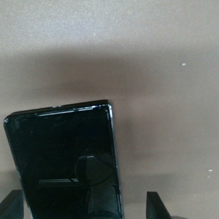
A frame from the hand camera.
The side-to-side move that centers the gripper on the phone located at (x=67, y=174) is 0.013 m to the left.
